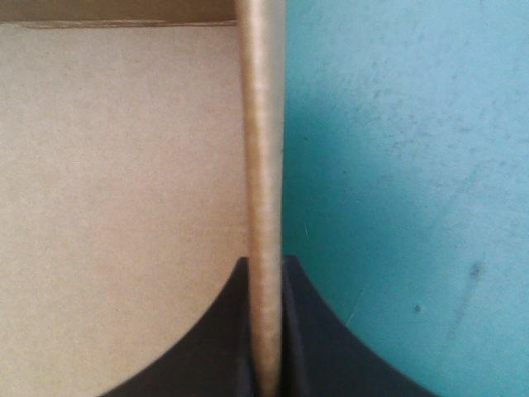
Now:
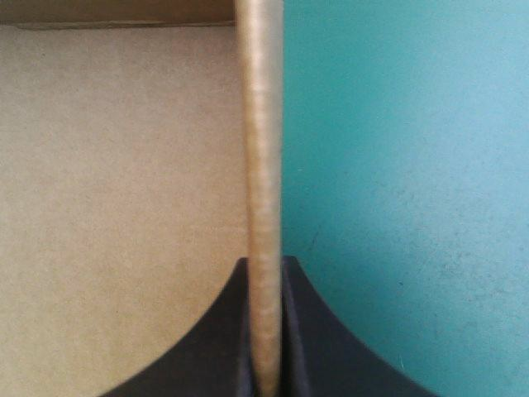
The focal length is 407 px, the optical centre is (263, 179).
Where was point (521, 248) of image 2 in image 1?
[453, 77]
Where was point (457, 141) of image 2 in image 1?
out of view
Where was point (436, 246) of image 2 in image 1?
[348, 86]
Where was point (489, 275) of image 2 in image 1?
[412, 116]
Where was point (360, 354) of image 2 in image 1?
on the gripper
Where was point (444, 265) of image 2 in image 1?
[357, 111]
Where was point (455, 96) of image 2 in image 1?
out of view
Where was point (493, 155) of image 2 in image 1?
out of view
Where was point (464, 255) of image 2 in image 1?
[382, 95]
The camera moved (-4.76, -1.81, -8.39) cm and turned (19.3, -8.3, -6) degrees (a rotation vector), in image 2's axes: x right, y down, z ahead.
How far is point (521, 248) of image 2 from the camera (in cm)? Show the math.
In image 1: (453, 77)
Lens distortion: small
Without the rotation = (453, 77) rotated by (-19.3, 8.3, 6) degrees = (529, 239)
Disparity in y = 239 − 248 = -9 px, too small to triangulate
Estimated depth ≈ 29.6 cm
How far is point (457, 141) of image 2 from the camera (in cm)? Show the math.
In image 1: out of view, so can't triangulate
Estimated depth ≈ 33.9 cm
